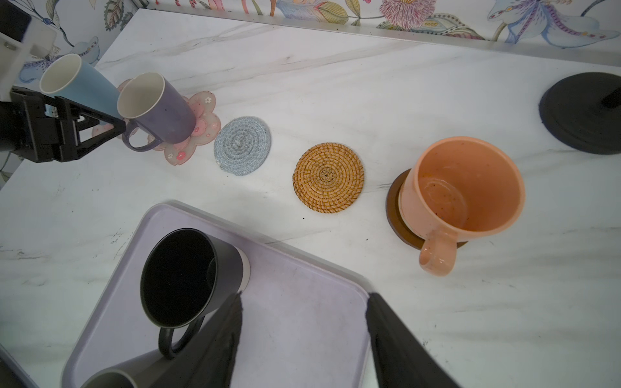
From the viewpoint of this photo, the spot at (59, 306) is 353mm away.
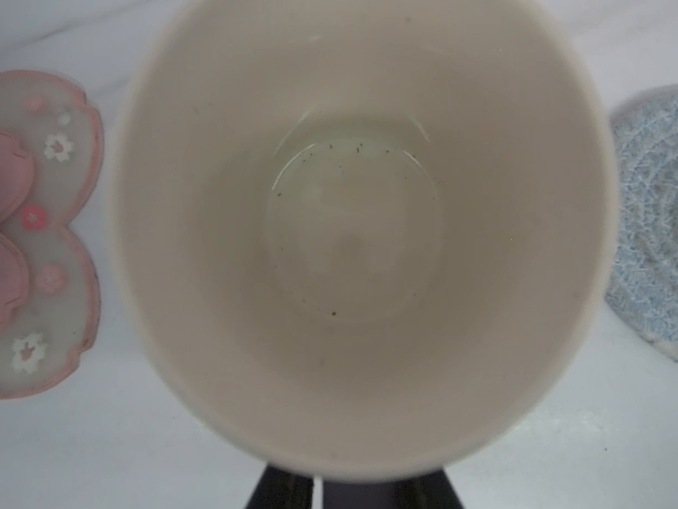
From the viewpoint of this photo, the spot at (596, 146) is 59mm away.
